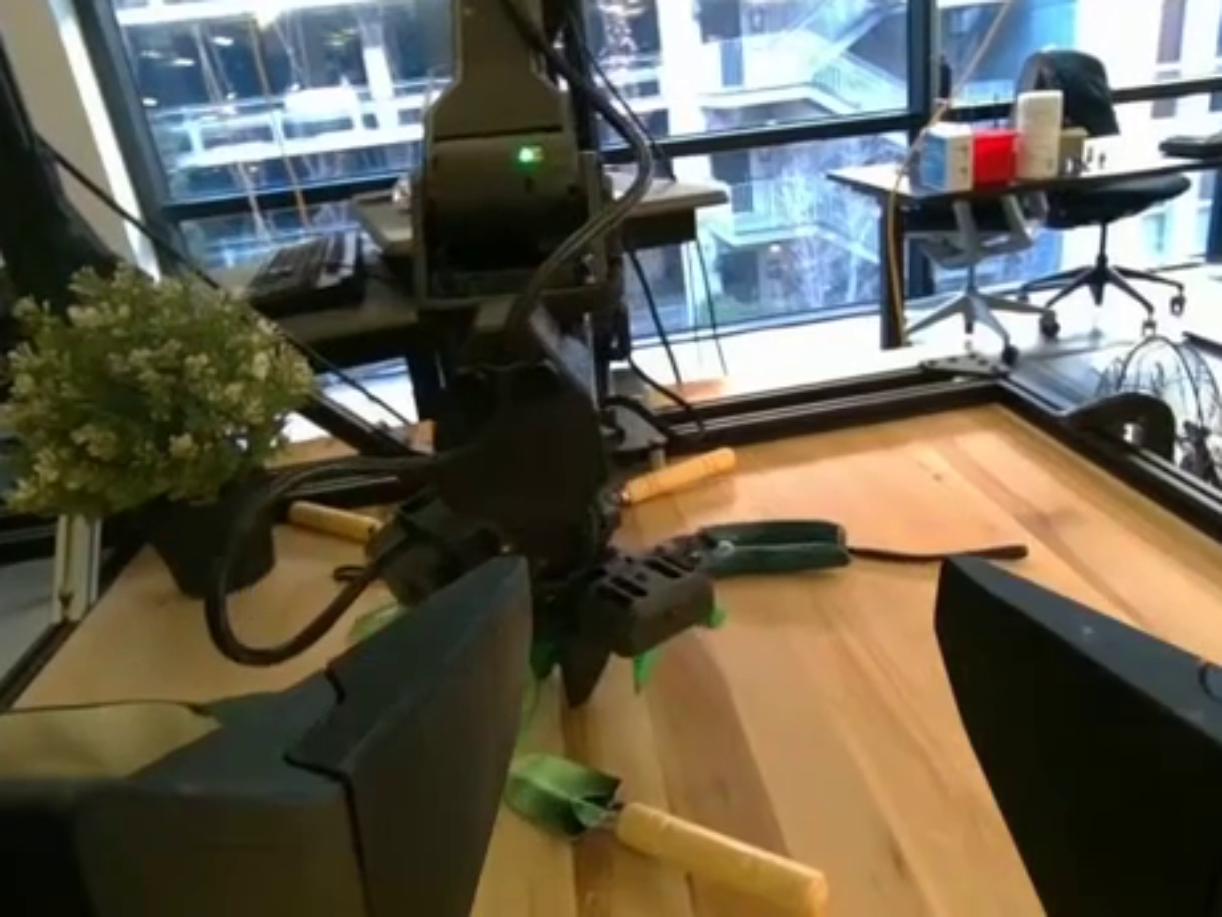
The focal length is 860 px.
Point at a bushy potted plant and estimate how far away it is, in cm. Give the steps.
Location: (160, 382)
Opposite edges: (15, 350), (260, 471)
Span in the image = √((260 − 15)² + (471 − 350)²) = 273 px
Actual span ≈ 15.8 cm
Distance from the camera = focal length × actual span / span in the image = 860 × 15.8 / 273 = 49.8 cm
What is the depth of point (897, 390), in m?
0.775
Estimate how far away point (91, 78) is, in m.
3.143
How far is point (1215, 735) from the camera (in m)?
0.062
